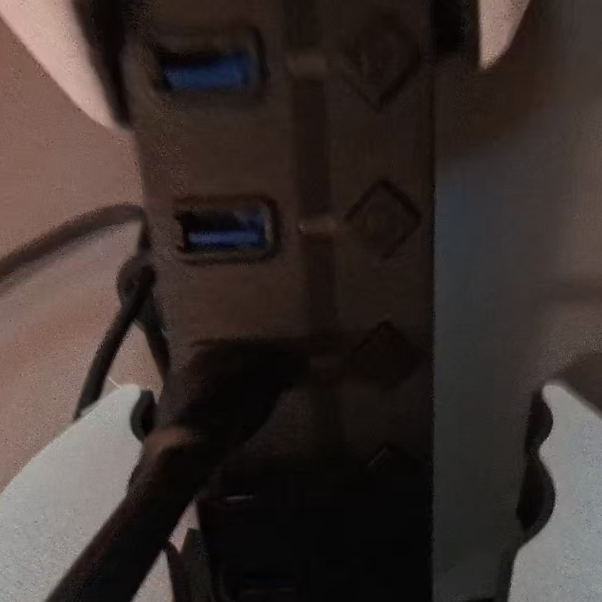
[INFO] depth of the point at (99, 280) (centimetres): 18.4
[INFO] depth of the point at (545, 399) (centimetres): 11.0
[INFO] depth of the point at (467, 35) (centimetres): 9.7
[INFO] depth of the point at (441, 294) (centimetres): 15.3
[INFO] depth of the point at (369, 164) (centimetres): 9.1
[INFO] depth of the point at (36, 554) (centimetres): 7.8
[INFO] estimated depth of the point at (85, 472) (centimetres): 9.6
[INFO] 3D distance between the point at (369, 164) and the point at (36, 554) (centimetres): 7.4
